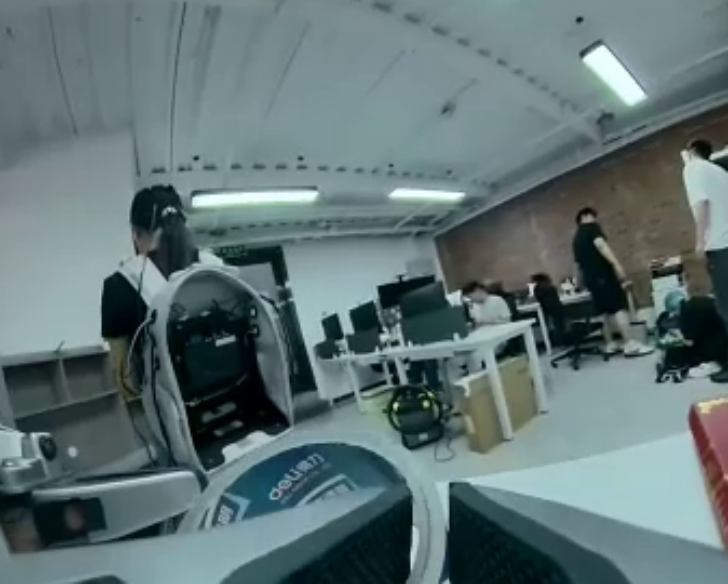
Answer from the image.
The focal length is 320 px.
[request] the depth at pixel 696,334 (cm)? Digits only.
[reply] 165
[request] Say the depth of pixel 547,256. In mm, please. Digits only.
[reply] 4299
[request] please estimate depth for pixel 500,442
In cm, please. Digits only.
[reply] 196
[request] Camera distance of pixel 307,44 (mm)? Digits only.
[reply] 1959
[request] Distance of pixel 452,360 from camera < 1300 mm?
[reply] No.
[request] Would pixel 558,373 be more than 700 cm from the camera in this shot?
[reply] No.
